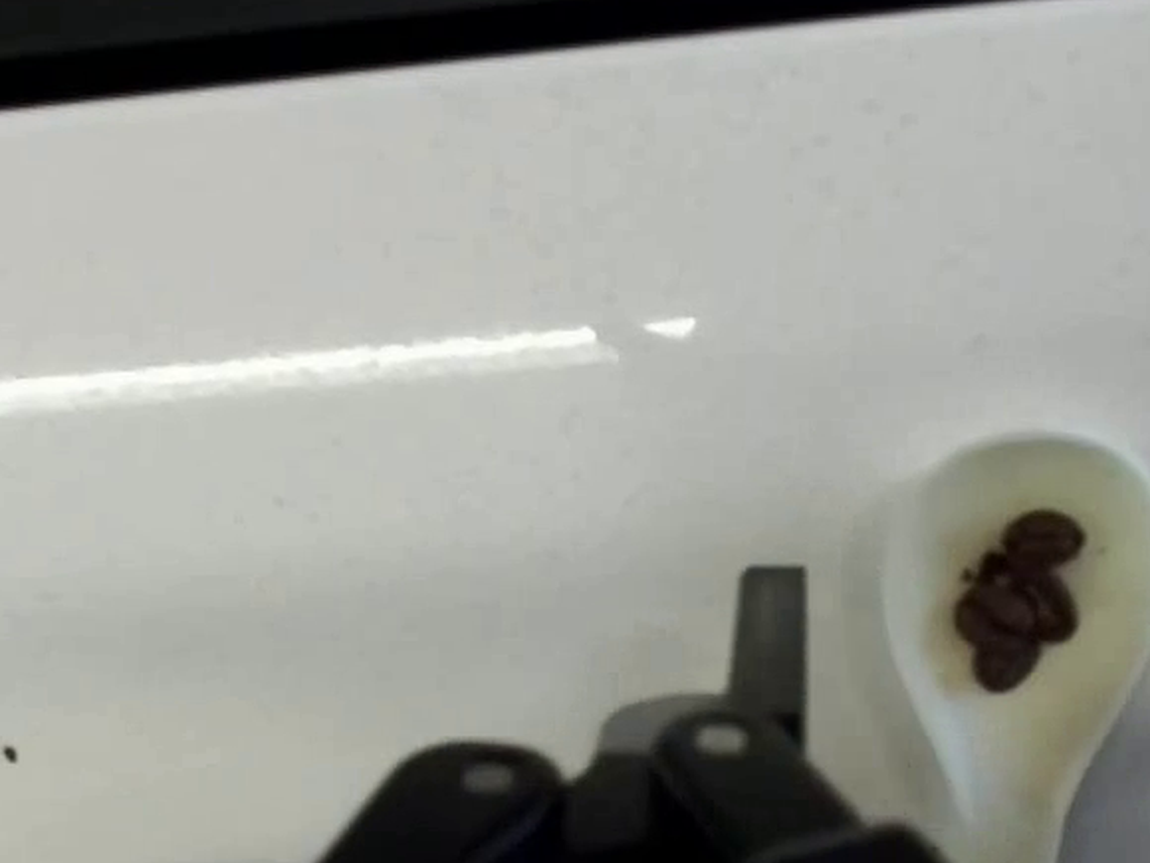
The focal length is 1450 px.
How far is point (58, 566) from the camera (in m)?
0.193
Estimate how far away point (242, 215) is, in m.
0.180
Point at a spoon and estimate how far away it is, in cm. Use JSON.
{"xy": [1010, 739], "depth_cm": 19.2}
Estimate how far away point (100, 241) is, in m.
0.181
